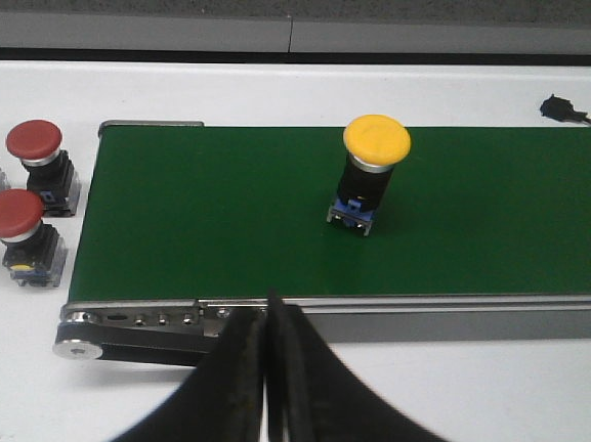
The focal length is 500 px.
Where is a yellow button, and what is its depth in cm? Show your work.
Location: (376, 138)
Opposite edges: (343, 140), (410, 140)
Size in the image = 410 - 343 = 67 px
True size ≈ 3.7 cm
Distance from the camera = focal length * true size / size in the image = 500 * 3.7 / 67 = 27.6 cm
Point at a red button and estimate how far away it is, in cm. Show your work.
Location: (34, 138)
Opposite edges: (6, 139), (60, 139)
Size in the image = 60 - 6 = 54 px
True size ≈ 3.8 cm
Distance from the camera = focal length * true size / size in the image = 500 * 3.8 / 54 = 35.2 cm
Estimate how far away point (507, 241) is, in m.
0.34
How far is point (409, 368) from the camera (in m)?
0.36
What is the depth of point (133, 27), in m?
0.51
